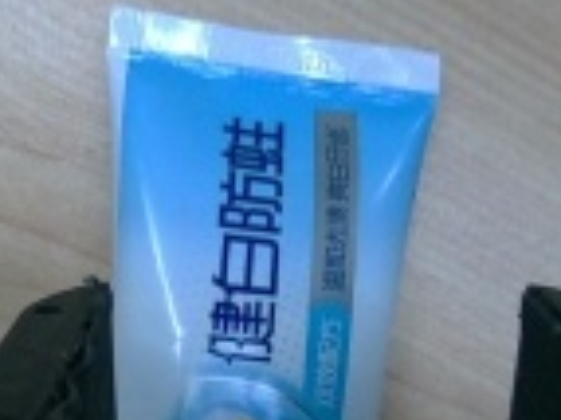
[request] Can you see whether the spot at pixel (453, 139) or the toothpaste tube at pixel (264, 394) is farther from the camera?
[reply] the spot at pixel (453, 139)
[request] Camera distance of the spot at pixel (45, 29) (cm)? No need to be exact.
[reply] about 16 centimetres
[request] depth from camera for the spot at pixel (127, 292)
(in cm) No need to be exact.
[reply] about 13 centimetres
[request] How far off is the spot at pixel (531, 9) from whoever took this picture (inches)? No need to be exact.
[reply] about 6 inches
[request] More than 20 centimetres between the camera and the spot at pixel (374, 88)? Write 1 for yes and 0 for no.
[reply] 0
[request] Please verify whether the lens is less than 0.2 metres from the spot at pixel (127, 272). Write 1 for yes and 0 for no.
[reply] 1
